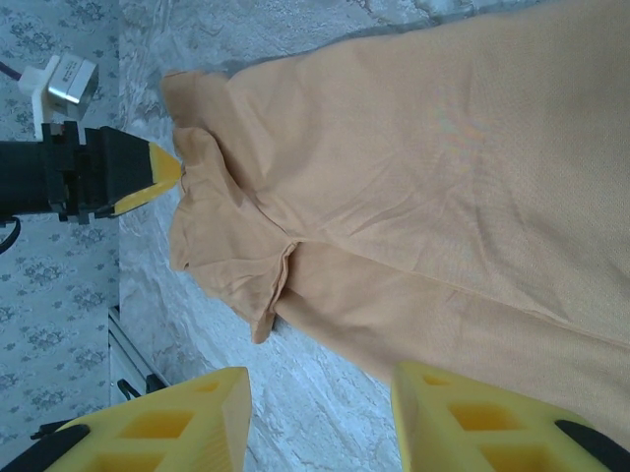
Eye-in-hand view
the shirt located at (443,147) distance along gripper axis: 12.8 centimeters
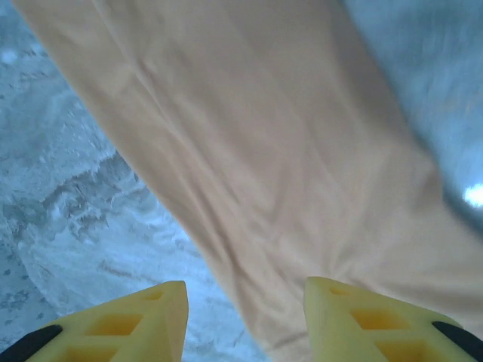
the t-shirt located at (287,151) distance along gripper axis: 10.3 centimeters
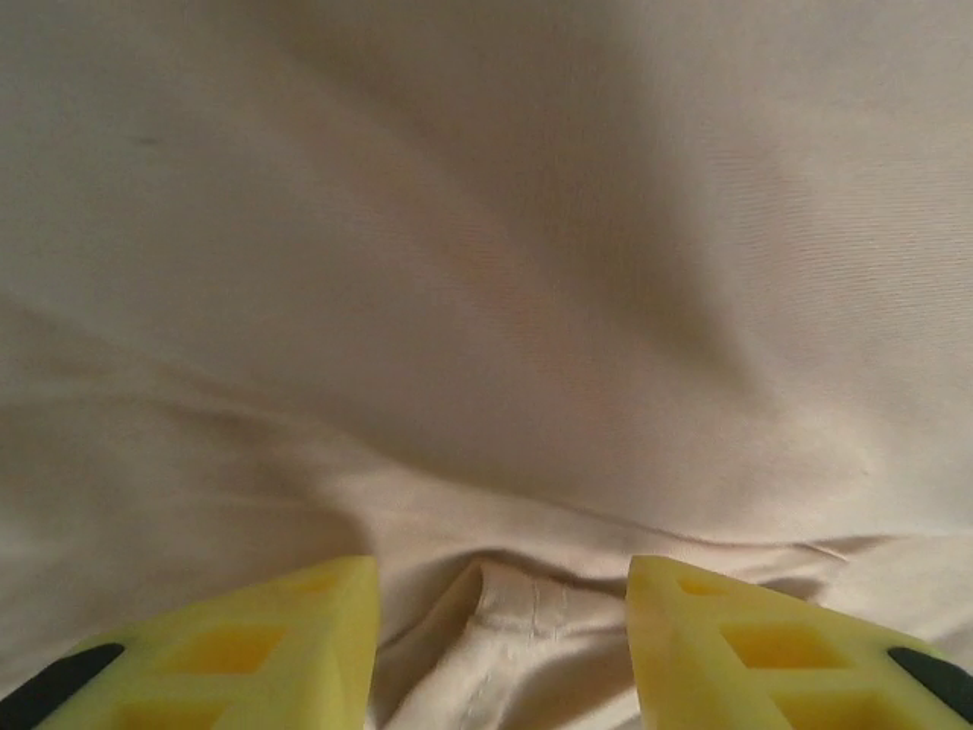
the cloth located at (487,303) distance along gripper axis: 1.3 centimeters
